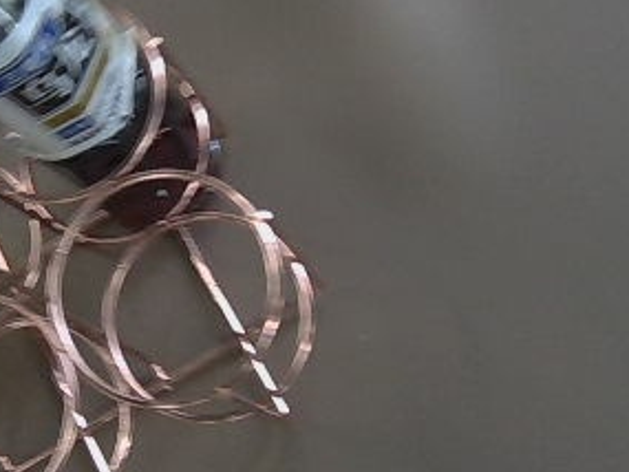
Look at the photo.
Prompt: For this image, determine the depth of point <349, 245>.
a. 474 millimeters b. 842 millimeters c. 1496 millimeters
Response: a

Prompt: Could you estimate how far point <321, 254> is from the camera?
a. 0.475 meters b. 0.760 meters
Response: a

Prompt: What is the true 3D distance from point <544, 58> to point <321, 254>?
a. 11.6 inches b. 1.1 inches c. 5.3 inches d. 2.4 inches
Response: c

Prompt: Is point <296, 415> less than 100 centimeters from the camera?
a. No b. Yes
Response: b

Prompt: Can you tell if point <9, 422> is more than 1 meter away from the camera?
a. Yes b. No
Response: b

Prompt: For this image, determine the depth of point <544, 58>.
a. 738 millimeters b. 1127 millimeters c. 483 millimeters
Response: c

